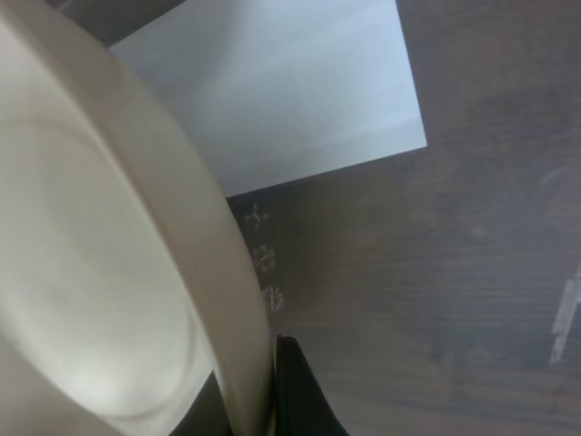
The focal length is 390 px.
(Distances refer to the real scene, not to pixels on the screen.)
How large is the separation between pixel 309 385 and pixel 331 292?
0.225ft

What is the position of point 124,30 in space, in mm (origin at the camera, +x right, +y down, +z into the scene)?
(-69, -77, 155)

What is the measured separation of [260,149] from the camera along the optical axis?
0.459 ft

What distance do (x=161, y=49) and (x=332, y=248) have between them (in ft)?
0.332

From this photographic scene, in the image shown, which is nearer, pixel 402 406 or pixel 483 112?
pixel 483 112

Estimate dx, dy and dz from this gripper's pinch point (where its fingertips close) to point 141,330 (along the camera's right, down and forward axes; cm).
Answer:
(-3.8, 0.2, 2.7)

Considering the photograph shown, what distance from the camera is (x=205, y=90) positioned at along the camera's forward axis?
145 millimetres

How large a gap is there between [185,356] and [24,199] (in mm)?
72

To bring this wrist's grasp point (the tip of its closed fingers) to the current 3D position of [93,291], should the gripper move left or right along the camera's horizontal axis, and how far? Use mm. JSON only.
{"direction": "left", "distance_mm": 55}

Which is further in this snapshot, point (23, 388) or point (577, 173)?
point (23, 388)

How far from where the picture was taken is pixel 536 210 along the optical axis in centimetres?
11.1

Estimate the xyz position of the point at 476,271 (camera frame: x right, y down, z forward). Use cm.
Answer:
(5.4, 1.6, 12.0)

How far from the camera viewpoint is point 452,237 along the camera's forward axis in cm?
12.1

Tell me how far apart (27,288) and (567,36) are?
0.584ft

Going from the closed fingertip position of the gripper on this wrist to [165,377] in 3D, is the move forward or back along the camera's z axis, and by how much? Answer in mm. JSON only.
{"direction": "forward", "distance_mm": 30}

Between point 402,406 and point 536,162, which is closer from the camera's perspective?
point 536,162

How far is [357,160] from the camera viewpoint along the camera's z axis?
5.00 inches

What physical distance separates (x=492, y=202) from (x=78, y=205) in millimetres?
120

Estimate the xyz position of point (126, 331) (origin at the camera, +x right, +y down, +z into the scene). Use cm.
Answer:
(-5.4, 3.7, 12.4)

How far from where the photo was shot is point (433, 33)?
113 mm

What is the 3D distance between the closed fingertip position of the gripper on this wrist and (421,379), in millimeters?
67

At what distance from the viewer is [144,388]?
13.0 cm

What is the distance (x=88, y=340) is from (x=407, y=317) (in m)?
0.108

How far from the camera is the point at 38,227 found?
12.0 centimetres

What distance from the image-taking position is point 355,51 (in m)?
0.122
